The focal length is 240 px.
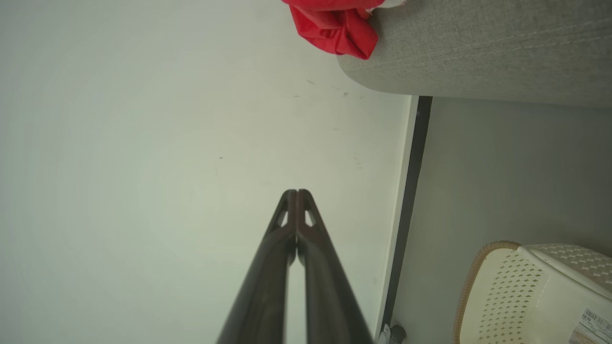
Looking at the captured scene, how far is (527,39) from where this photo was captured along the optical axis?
0.126 metres

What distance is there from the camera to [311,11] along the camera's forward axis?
22.1 centimetres

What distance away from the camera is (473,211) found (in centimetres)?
54.4

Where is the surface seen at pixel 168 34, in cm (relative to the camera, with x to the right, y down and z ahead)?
(-30.3, -34.9, 49.3)

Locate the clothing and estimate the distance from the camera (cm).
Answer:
[335,24], 23.3 cm

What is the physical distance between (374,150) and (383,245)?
0.367 metres

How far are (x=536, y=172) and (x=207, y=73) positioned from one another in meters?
0.712

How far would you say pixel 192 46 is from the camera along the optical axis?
1.674 ft

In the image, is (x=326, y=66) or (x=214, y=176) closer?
(x=326, y=66)

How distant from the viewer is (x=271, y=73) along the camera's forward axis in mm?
558

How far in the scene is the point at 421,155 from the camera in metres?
0.704

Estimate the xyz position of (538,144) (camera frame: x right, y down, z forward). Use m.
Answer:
(0.419, -0.087, 0.393)

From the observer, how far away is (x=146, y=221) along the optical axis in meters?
0.670

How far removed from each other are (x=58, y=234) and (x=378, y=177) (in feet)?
3.164

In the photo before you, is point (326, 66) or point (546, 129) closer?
point (546, 129)

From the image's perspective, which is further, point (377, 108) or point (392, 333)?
point (392, 333)

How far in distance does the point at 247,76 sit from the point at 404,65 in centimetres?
41.6

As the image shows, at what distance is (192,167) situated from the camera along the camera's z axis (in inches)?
24.78
